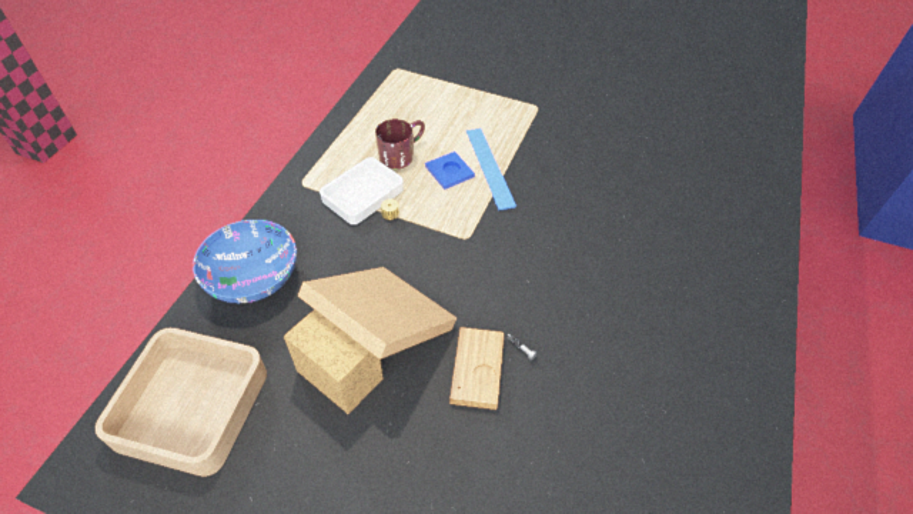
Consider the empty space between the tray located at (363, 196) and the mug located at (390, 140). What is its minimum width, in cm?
1.2

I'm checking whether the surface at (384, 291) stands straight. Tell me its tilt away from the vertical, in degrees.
52

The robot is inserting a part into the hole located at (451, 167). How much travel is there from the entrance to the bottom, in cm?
1.0

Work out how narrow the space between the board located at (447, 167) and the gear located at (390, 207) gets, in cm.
9.5

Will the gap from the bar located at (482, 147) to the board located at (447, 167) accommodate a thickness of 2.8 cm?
no

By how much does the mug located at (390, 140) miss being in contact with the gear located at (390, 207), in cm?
9.5

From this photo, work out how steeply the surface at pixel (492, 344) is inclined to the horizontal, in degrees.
0

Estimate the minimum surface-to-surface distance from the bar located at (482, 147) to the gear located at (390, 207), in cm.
17.2

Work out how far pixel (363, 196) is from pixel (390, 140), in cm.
14.2

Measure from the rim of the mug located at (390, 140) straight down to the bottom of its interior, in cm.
5.9

